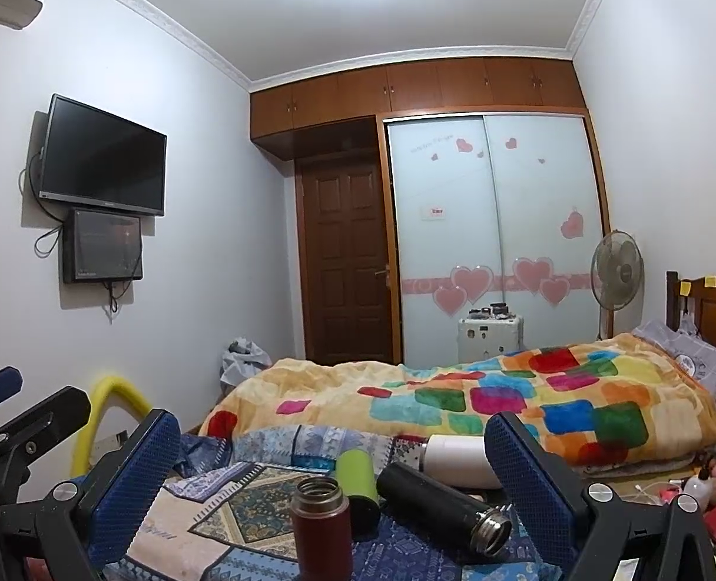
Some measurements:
white cup pixel: 459,460
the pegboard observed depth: Pegboard not visible
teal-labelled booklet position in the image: Not visible
the green cup z-depth: 44.7 cm
farther-by the surface at 191,190 vs the black cup near 444,507: 153.4 cm
